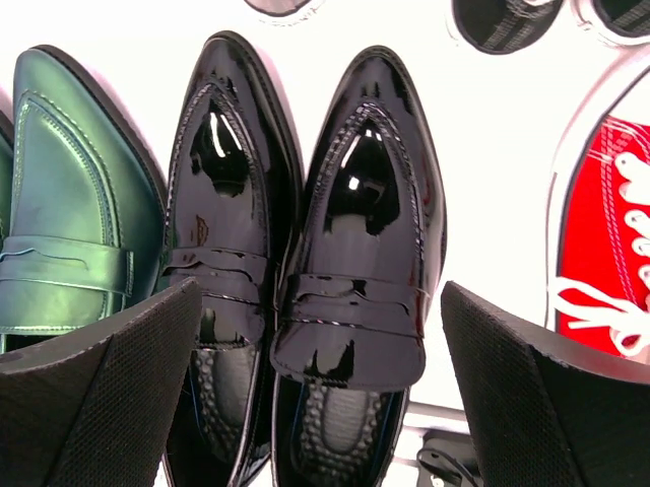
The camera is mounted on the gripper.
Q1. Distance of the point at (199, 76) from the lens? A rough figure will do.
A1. 24 cm

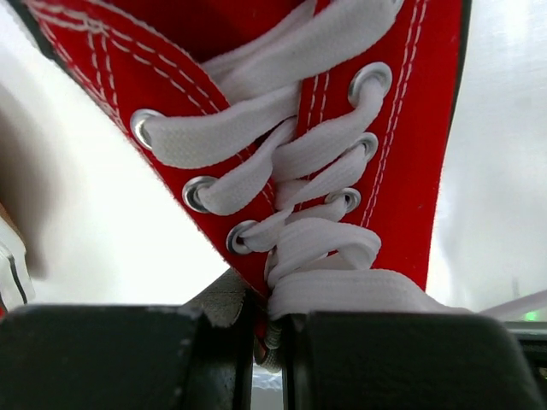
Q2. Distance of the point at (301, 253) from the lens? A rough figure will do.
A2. 8 cm

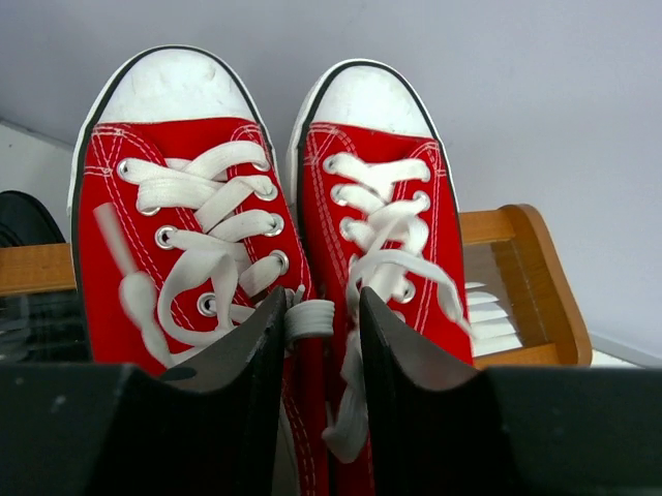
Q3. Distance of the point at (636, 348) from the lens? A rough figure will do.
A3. 61 cm

